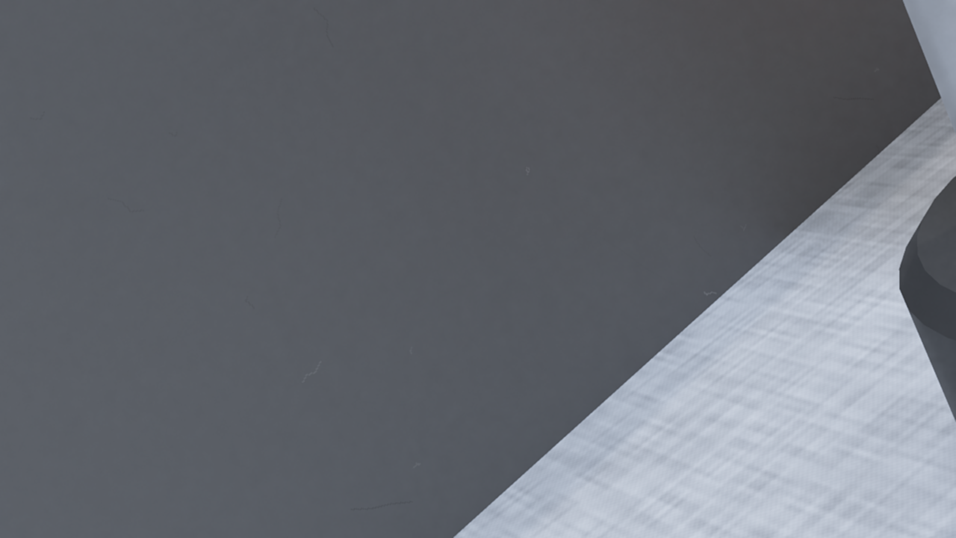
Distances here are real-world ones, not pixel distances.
(1) Please estimate how far the point at x=61, y=237 lies from the point at x=401, y=521.
Solution: 0.078 m
(2) How far away from the viewer does the point at x=466, y=367 sit?
Solution: 0.286 m
(3) please estimate depth for the point at x=466, y=305
Solution: 0.285 m
(4) Compute the depth of the point at x=185, y=105 in camera coordinates.
Solution: 0.254 m
(5) Can you tell how far the point at x=310, y=22 is from the camera?
Solution: 0.266 m
(6) Roughly how far is the point at x=185, y=105 from the point at x=310, y=22 in the actual scene?
Solution: 0.026 m
